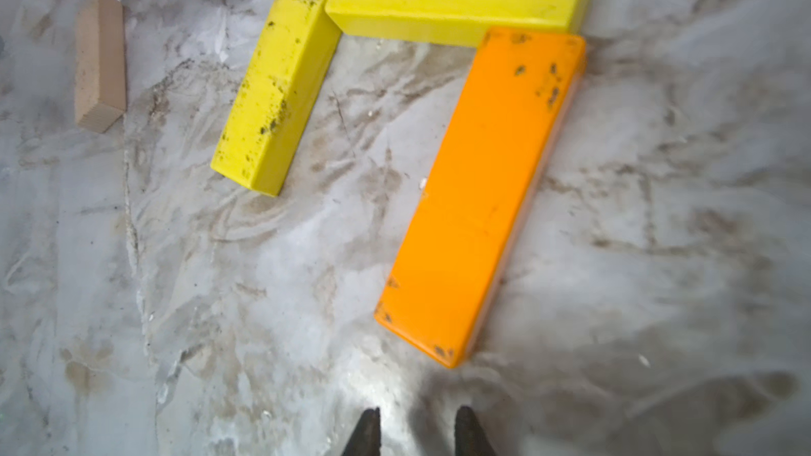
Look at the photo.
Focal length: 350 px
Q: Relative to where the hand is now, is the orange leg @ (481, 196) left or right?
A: That's right.
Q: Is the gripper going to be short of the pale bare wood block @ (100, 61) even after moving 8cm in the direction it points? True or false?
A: True
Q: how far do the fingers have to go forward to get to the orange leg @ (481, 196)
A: Around 2.4cm to go.
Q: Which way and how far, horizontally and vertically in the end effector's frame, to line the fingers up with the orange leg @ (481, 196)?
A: It's 1.6cm to the right and 5.4cm up.
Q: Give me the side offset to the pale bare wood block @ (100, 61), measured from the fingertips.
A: 19.8cm to the left or so.
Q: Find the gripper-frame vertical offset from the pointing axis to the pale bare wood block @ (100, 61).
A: The gripper should go 8.0cm up.
